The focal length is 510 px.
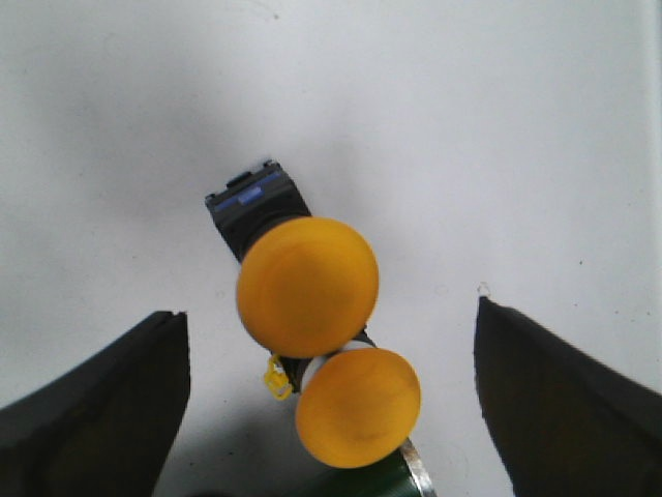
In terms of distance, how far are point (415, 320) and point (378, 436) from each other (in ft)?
0.30

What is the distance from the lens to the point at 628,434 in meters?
0.07

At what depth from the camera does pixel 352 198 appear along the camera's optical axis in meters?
0.21

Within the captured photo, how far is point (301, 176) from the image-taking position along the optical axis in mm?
200

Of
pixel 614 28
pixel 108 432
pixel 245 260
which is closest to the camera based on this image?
pixel 108 432

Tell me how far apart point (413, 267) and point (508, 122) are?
0.248 feet

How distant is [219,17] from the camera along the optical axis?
0.17 m

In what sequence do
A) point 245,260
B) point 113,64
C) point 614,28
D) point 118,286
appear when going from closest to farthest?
1. point 245,260
2. point 113,64
3. point 118,286
4. point 614,28

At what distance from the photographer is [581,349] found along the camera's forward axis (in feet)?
0.91

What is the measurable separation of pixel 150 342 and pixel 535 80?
0.632ft

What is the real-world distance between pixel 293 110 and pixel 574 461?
0.15 m

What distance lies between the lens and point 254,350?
215 mm

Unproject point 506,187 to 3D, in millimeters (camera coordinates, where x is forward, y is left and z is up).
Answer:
(232, -79, 17)

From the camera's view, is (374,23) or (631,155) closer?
(374,23)

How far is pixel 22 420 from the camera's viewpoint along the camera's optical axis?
0.07 meters

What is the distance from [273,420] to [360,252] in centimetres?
12.8

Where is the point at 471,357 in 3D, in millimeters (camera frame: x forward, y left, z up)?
(254, -69, -66)

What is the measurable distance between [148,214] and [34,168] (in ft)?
0.13

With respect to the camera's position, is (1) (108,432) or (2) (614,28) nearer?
(1) (108,432)

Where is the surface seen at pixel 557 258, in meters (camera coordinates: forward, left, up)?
(0.253, -0.112, -0.016)

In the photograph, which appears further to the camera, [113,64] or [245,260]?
[113,64]

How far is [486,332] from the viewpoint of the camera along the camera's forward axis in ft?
0.38

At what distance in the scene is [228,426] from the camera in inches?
8.70
